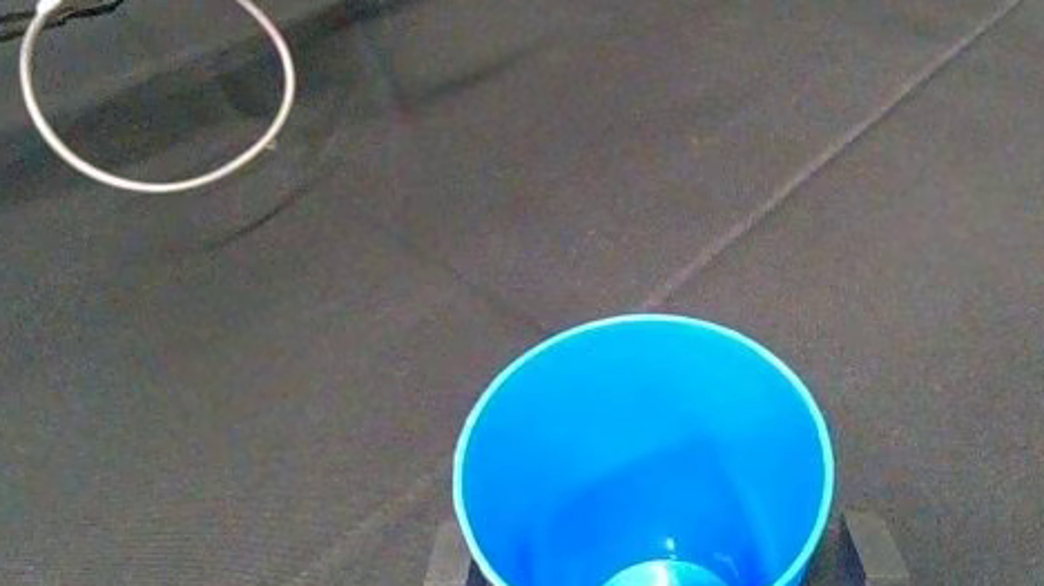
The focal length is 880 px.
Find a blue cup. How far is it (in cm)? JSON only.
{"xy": [643, 477], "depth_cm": 19.7}
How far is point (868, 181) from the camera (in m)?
0.319
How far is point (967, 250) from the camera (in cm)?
28.9
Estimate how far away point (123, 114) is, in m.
0.400
